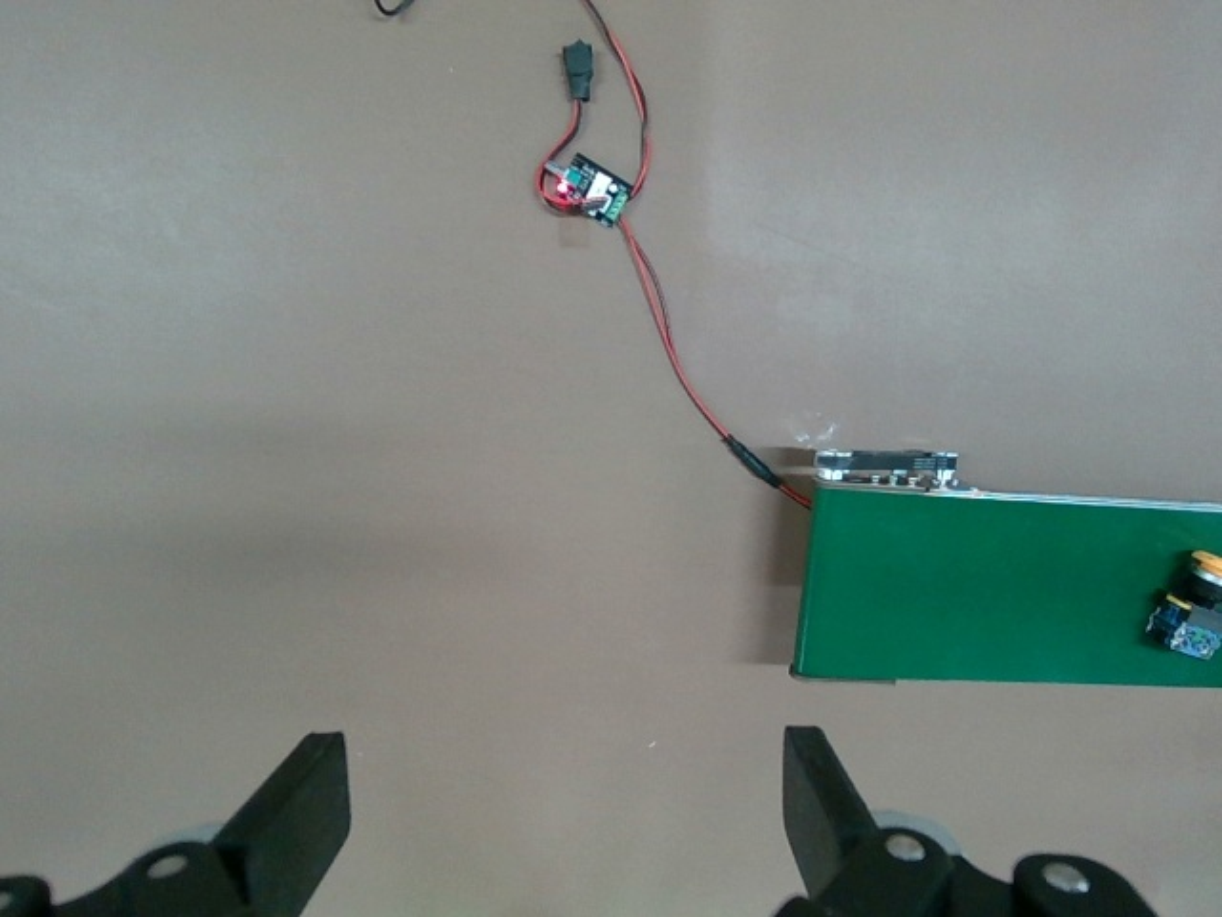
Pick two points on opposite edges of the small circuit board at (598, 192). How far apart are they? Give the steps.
Physical span ~ 5.0 cm
Endpoints: (563, 171), (622, 207)
Span in the image = sqrt((622 - 563)**2 + (207 - 171)**2) = 69 px
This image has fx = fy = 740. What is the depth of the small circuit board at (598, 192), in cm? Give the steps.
Depth = focal length * physical span / span in the image = 740 * 5.0 / 69 = 53.6 cm
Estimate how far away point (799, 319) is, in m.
0.585
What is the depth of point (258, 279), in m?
0.554
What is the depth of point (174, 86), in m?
0.525
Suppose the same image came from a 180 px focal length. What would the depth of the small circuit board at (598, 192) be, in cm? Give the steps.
Depth = focal length * physical span / span in the image = 180 * 5.0 / 69 = 13.0 cm
